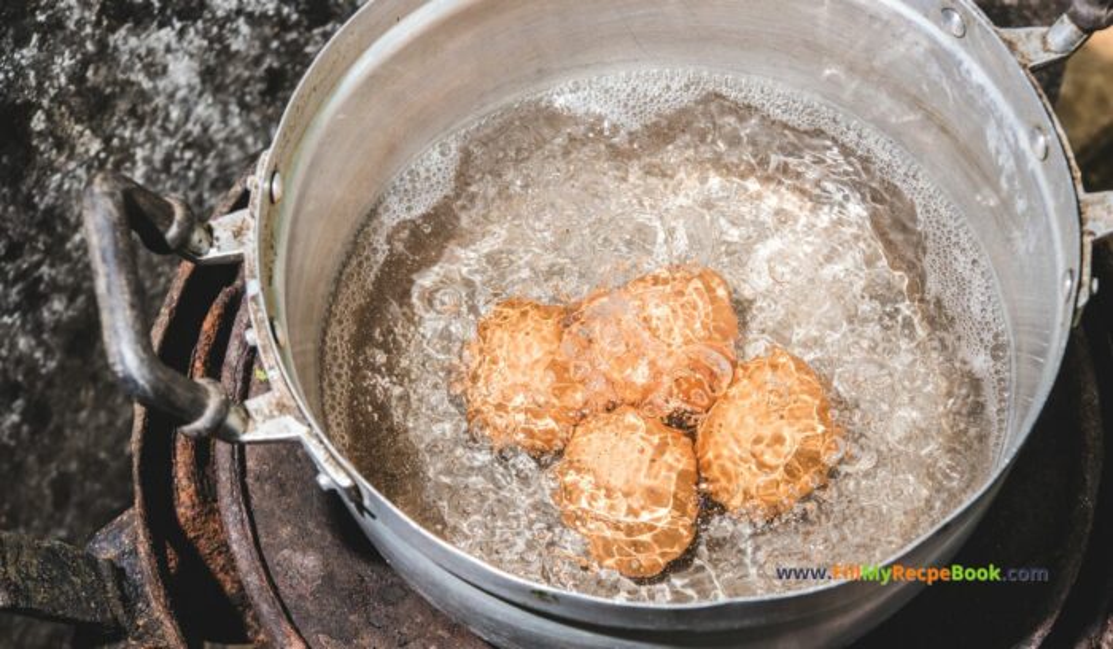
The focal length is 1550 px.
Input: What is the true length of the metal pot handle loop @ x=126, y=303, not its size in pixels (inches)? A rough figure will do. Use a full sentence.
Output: The physical length of the metal pot handle loop @ x=126, y=303 comes to roughly 3in.
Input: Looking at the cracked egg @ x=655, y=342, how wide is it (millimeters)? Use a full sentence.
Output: To grasp the cracked egg @ x=655, y=342, the gripper must open about 50mm.
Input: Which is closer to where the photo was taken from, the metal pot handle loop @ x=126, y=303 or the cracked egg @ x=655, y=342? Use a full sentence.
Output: In the depth comparison of the metal pot handle loop @ x=126, y=303 and the cracked egg @ x=655, y=342, the closer one is the metal pot handle loop.
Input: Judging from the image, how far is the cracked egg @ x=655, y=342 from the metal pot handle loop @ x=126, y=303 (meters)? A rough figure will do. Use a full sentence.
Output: Between the cracked egg @ x=655, y=342 and the metal pot handle loop @ x=126, y=303, the distance is 0.19m.
